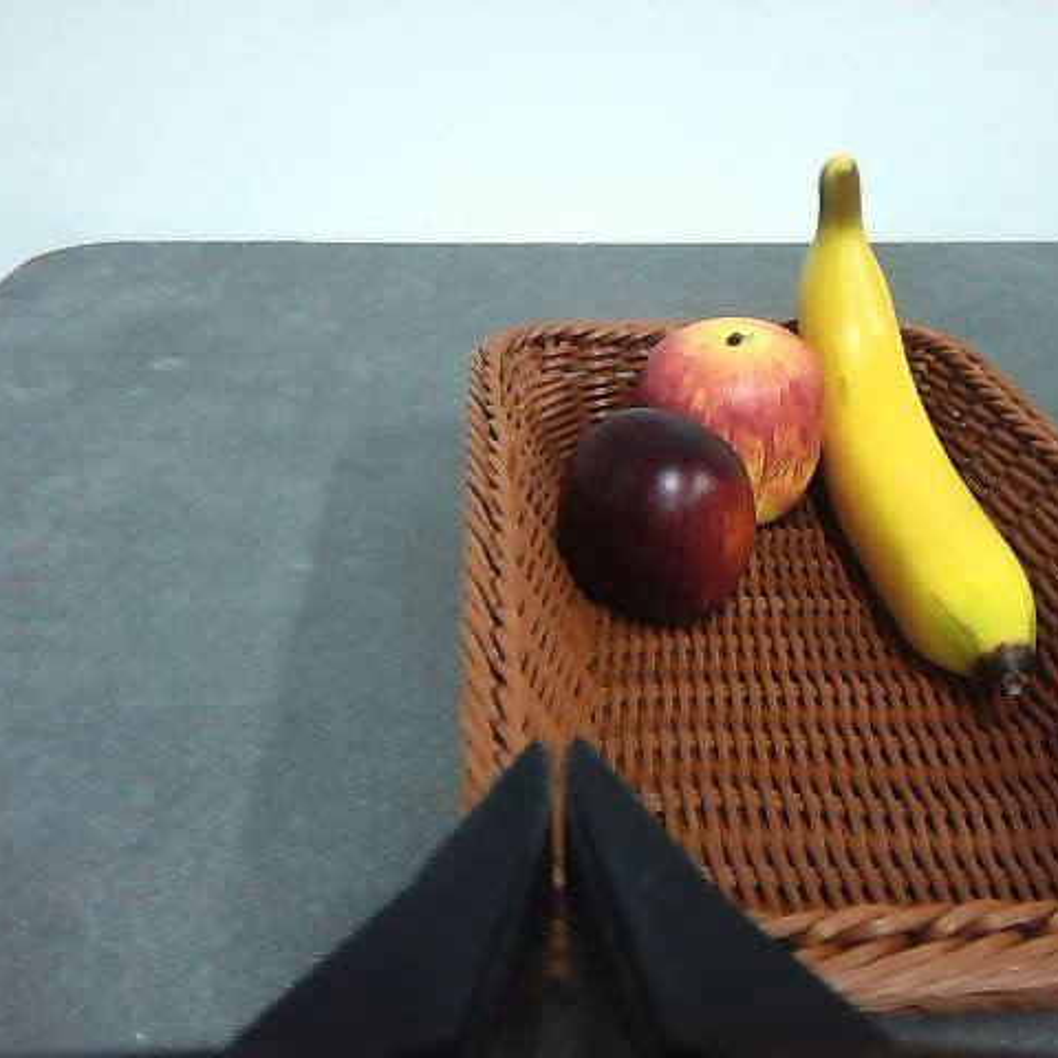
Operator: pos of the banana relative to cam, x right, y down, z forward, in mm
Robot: (114, 15, 291)
